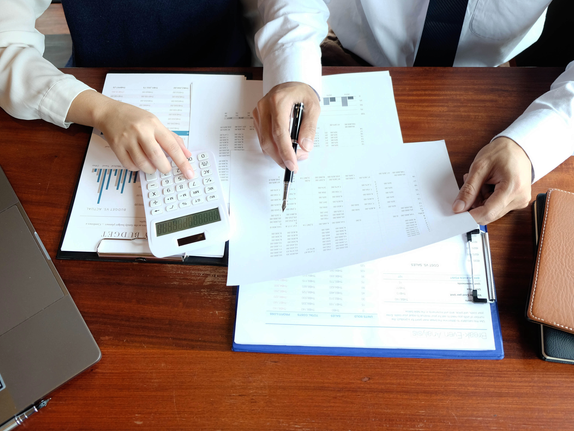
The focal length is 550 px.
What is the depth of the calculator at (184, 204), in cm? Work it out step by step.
Edges: (195, 151), (215, 245)
Actual size ~ 12.4 cm
Apparent size = sqrt((215 - 195)**2 + (245 - 151)**2) = 96 px
Depth = focal length * actual size / apparent size = 550 * 12.4 / 96 = 71.0 cm
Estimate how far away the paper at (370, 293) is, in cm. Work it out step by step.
Edges: (238, 297), (496, 304)
Actual size ~ 31.8 cm
Apparent size = sqrt((496 - 238)**2 + (304 - 297)**2) = 258 px
Depth = focal length * actual size / apparent size = 550 * 31.8 / 258 = 67.8 cm
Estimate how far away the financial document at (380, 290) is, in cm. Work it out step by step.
Edges: (233, 343), (470, 289)
Actual size ~ 29.9 cm
Apparent size = sqrt((470 - 233)**2 + (343 - 289)**2) = 243 px
Depth = focal length * actual size / apparent size = 550 * 29.9 / 243 = 67.7 cm
